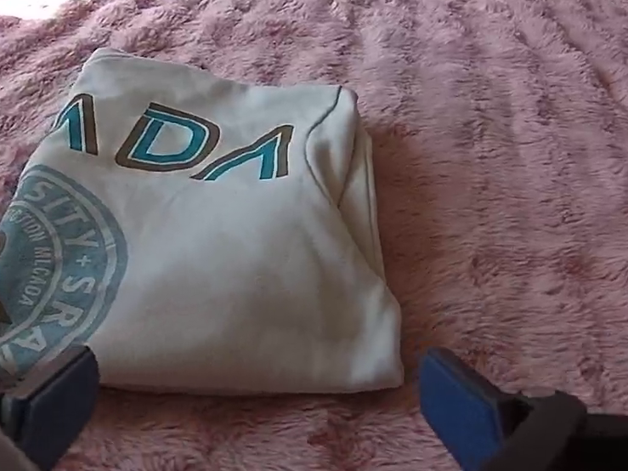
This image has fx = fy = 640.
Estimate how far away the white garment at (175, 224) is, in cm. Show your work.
Real span ~ 24.1 cm
Endpoints: (10, 207), (379, 246)
Apparent span = sqrt((379 - 10)**2 + (246 - 207)**2) = 371 px
Distance = focal length * real span / apparent span = 640 * 24.1 / 371 = 41.6 cm
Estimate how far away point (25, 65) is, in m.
0.62
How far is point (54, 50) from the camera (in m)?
0.64
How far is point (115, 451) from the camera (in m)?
0.32
